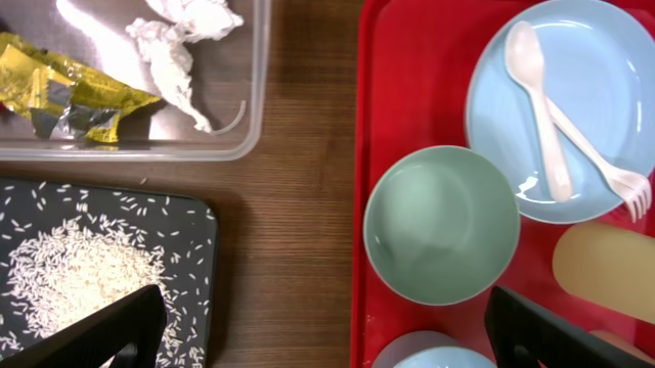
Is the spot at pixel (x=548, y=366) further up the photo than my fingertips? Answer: No.
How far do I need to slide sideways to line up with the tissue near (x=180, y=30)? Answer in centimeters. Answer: 10.9 centimeters to the left.
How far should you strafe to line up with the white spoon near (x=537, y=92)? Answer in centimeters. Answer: 17.8 centimeters to the right.
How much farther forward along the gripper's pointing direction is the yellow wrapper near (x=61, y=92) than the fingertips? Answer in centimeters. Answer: About 16.8 centimeters.
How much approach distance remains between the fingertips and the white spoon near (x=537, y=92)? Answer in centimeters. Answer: About 21.5 centimeters.
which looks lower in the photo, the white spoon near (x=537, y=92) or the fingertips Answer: The fingertips.
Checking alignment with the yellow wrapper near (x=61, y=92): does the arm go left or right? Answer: Left.
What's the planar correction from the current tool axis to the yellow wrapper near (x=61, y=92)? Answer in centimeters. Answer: 18.9 centimeters to the left, 2.9 centimeters up.
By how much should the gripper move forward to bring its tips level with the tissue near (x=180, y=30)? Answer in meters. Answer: About 0.198 meters.
